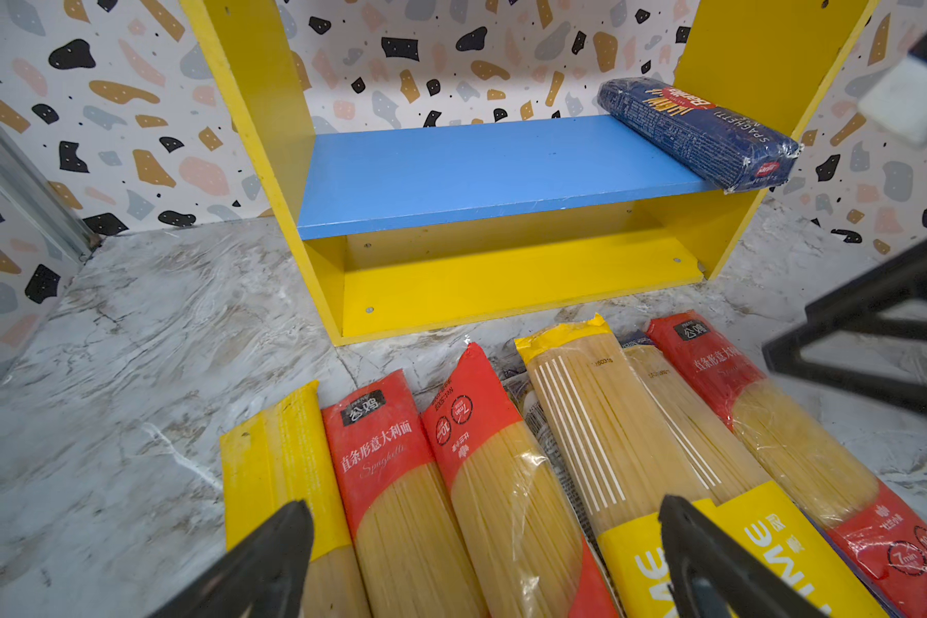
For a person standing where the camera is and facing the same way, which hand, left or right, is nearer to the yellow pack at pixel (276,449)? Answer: Left.
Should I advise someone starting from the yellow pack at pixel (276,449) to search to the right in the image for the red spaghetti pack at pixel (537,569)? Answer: Yes.
